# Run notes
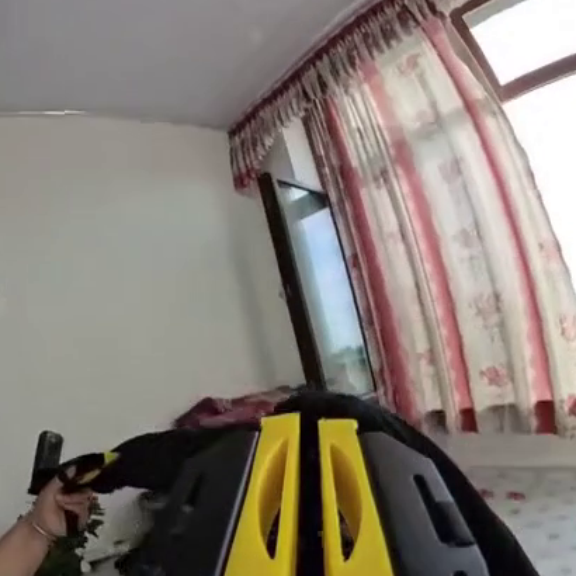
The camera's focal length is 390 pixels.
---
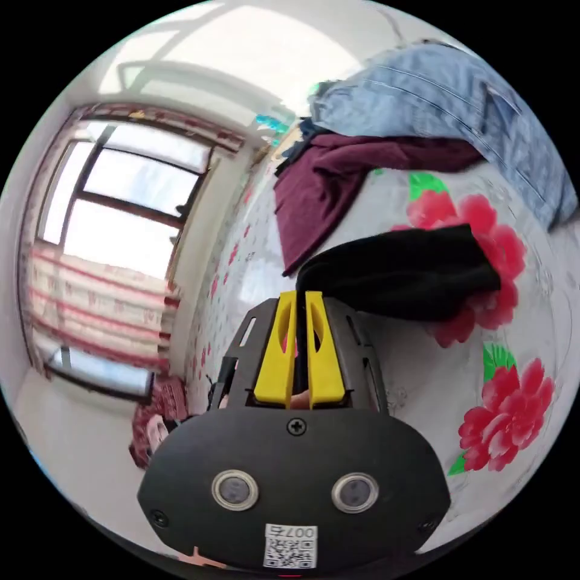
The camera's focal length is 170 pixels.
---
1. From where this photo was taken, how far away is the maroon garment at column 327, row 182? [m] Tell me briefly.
Estimated at 0.33 m.
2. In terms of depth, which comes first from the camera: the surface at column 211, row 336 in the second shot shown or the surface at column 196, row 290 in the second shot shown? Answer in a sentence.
It's the surface at column 211, row 336 in the second shot shown.
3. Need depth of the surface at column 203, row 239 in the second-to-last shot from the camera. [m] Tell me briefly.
2.62 m or so.
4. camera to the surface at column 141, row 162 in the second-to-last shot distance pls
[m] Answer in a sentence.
It's roughly 2.56 m from the lens.
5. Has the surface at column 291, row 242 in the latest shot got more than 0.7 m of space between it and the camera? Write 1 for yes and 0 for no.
0
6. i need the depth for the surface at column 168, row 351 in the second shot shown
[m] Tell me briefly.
1.49 m or so.
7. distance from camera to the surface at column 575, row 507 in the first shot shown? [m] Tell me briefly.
Somewhere near 1.07 m.
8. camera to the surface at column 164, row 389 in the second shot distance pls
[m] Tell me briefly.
Roughly 1.40 m.
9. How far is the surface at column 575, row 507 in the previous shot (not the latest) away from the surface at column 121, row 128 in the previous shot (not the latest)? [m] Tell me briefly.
About 3.25 m apart.
